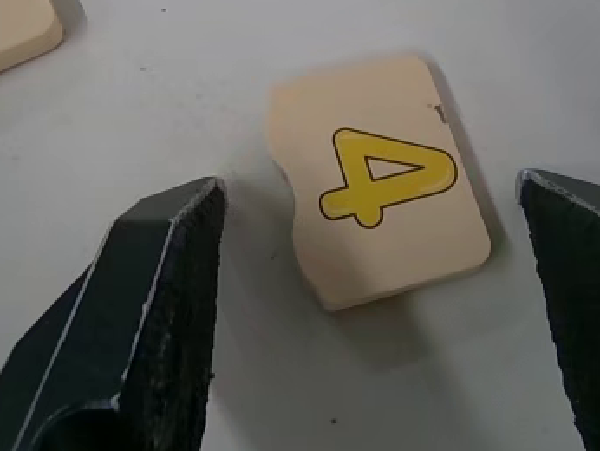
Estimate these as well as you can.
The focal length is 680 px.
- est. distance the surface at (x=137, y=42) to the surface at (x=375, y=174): 4.7 centimetres
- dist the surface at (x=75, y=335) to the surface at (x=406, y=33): 7.4 centimetres
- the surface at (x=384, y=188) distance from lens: 10.3 centimetres
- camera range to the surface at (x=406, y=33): 11.1 centimetres
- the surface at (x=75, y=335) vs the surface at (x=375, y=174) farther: The surface at (x=375, y=174)
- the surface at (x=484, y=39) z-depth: 11.0 centimetres
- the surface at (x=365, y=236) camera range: 10.1 centimetres
